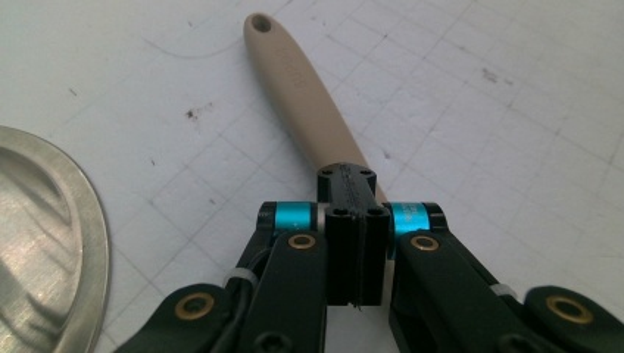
Query: Does the gap between the lens and the handle near [300, 96] exceed 8 cm? Answer in JSON.
Result: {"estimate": true}
Query: How much is the distance from the surface at [231, 214] to the handle near [300, 96]? (in cm) Answer in JSON.
Result: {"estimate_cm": 5.4}
Query: Could you estimate how far the surface at [212, 246] is from the camera? (in cm) Answer in JSON.
Result: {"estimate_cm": 11.9}
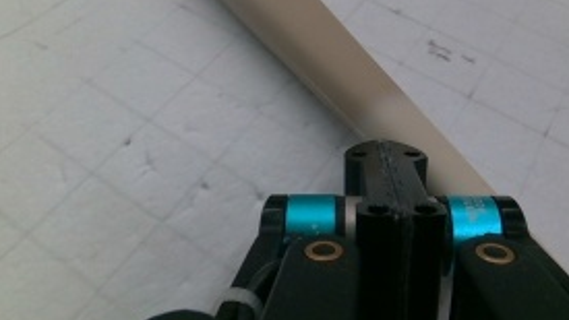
Query: Does the gap between the lens and the smooth handle near [313, 36] exceed 6 cm? Answer in JSON.
Result: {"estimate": true}
Query: How much is the distance from the surface at [336, 38] to the smooth handle near [313, 36]? (in cm) Answer in JSON.
Result: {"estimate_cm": 0.6}
Query: Could you estimate how far the surface at [336, 38] is from the camera? (in cm) Answer in JSON.
Result: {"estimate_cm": 11.7}
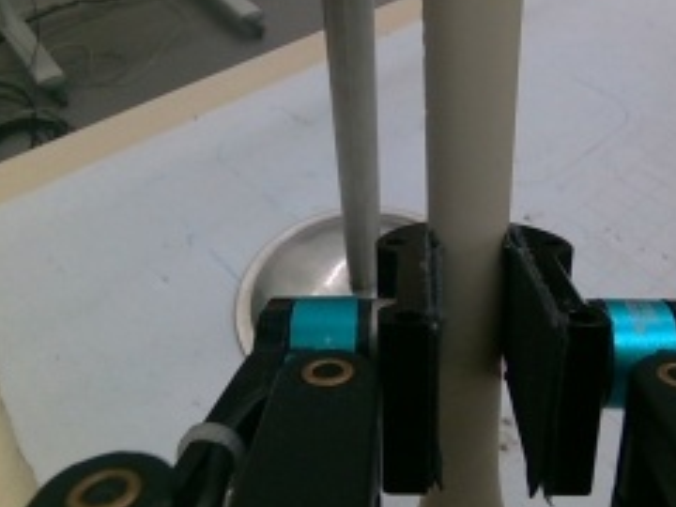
Query: Does the gap between the lens and the slotted spoon near [468, 192] exceed 20 cm? Answer in JSON.
Result: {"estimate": false}
Query: How much is the distance from the surface at [387, 398] to the slotted spoon near [468, 192]? (in cm) Answer in JSON.
Result: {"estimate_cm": 3.2}
Query: Could you estimate how far the stand near [350, 91] is from the camera? (in cm) Answer in JSON.
Result: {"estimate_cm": 24.5}
